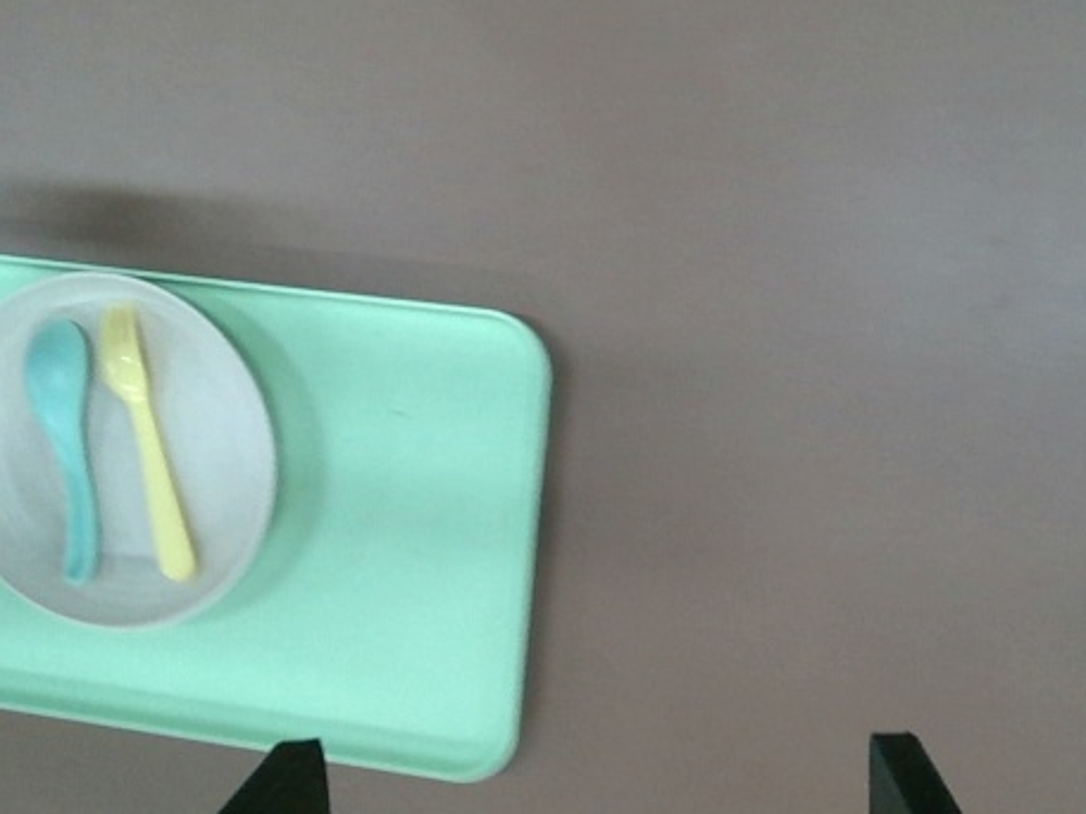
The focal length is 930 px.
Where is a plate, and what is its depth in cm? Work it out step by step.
Location: (1, 474)
Endpoints: (105, 274), (105, 624)
Size in the image = 624 - 274 = 350 px
Real size: about 19.5 cm
Distance = focal length * real size / size in the image = 930 * 19.5 / 350 = 51.8 cm
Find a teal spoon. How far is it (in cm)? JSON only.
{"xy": [60, 355], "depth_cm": 48.9}
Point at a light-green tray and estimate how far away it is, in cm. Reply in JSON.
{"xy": [372, 634], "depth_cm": 52.3}
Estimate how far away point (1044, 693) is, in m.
0.492
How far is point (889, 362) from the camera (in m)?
0.477
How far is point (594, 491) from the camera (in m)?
0.502
